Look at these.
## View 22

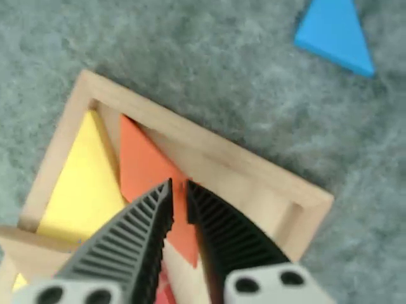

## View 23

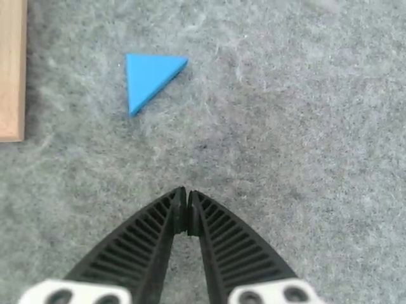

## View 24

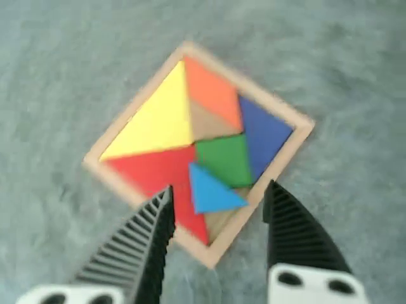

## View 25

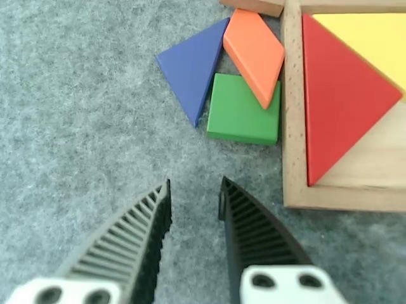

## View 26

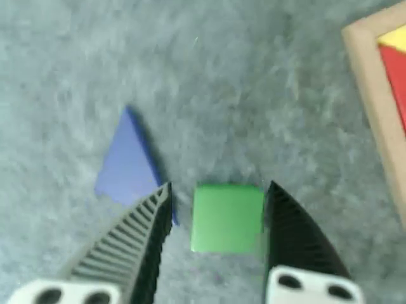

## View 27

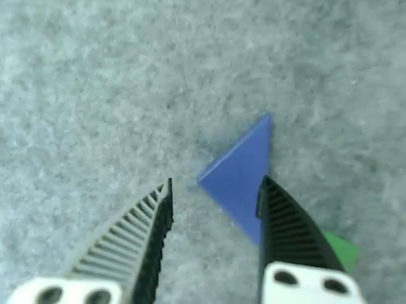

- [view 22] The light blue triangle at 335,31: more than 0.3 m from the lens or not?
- No
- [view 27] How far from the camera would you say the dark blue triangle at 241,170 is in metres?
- Roughly 0.131 m
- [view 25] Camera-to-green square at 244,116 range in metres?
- Roughly 0.140 m
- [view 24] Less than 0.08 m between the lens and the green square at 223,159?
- No
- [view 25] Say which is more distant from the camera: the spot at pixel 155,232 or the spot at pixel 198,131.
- The spot at pixel 198,131
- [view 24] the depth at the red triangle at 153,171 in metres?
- Roughly 0.204 m
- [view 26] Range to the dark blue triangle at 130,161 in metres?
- Roughly 0.138 m
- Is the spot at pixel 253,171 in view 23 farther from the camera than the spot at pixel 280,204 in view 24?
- Yes
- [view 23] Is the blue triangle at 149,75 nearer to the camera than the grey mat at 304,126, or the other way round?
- The blue triangle
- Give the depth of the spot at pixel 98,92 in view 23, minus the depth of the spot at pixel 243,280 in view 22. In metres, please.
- 0.088 m
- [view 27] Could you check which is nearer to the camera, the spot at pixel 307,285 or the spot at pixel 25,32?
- The spot at pixel 307,285
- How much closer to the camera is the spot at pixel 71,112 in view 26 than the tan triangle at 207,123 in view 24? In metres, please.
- 0.064 m
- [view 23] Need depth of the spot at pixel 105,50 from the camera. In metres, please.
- Roughly 0.167 m
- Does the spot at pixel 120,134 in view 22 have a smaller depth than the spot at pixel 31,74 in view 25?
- Yes
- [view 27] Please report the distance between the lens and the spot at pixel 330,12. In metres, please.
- Roughly 0.134 m
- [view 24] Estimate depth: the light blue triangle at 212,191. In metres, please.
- Roughly 0.191 m
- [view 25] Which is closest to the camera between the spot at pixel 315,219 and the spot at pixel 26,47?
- The spot at pixel 315,219
